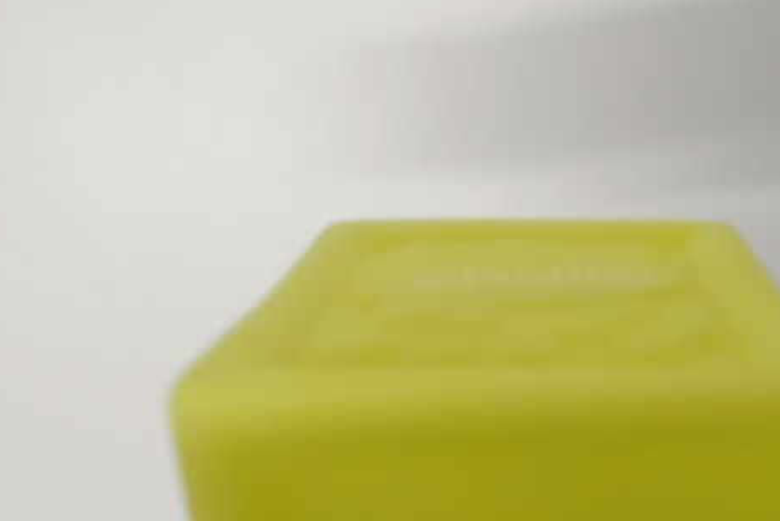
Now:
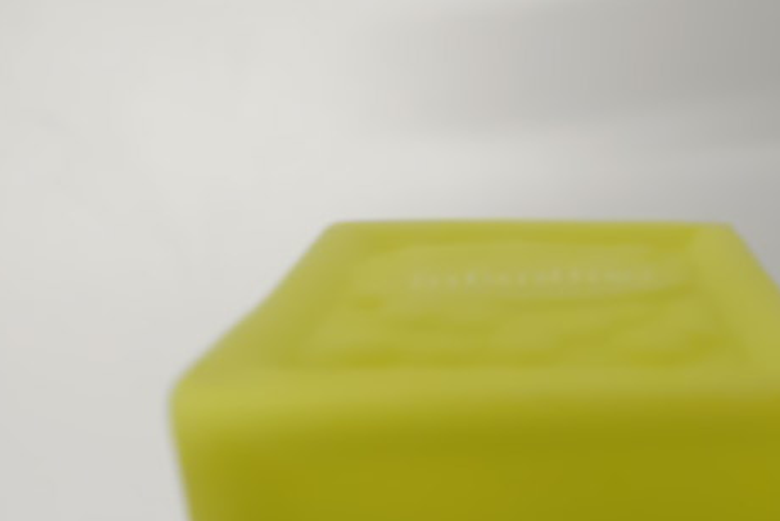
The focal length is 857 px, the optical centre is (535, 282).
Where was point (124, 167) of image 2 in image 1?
[39, 195]
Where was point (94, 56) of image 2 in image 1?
out of view
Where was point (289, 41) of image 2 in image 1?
[233, 44]
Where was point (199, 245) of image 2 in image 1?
[130, 287]
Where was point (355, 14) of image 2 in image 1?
[313, 11]
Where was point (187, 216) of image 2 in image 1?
[115, 253]
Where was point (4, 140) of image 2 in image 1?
out of view
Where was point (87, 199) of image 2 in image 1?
out of view
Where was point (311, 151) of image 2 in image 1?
[262, 177]
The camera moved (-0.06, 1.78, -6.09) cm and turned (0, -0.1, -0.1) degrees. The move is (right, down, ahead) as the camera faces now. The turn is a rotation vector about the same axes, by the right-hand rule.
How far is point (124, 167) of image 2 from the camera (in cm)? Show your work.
Match in image 1: (39, 195)
Lens distortion: small
Corrected for the turn = (39, 195) rotated by (0, 0.1, 0.1) degrees = (41, 194)
Disparity in x = 41 - 124 = -83 px
Pixels from centre = 41 - 535 = -494 px
Depth = (focal length * move right - pixels from centre * move ahead) / disparity = (857 * (-0.06) - (-494) * (-6.09)) / (-83) = (-51.42 - 3008.46) / (-83) = -3059.88 / (-83) = 36.9 cm
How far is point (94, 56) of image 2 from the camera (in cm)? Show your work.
Match in image 1: out of view, so can't triangulate
Depth: about 35.5 cm
